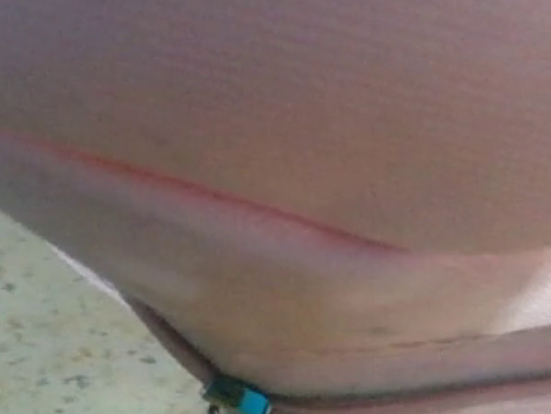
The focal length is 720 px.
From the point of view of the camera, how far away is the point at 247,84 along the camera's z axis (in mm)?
73

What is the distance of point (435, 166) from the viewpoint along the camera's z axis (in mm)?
77

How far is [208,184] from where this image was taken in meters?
0.078

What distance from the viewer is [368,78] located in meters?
0.073

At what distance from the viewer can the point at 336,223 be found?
8.0 centimetres

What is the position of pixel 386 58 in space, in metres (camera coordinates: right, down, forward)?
(0.011, -0.015, 0.072)

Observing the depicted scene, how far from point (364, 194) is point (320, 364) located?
2.2cm

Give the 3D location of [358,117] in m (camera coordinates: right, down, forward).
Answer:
(0.008, -0.009, 0.074)

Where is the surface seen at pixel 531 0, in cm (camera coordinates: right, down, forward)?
(2.5, -2.0, 7.2)

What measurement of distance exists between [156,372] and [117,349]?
0.45 inches

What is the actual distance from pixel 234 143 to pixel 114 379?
0.388 feet

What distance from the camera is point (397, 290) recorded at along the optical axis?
82 millimetres

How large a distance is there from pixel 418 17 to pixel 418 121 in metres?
0.010

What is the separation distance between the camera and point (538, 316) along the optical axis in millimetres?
88

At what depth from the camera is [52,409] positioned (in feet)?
0.571

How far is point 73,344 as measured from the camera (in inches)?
6.83

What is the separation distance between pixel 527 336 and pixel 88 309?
4.49 inches

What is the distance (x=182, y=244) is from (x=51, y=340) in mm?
106
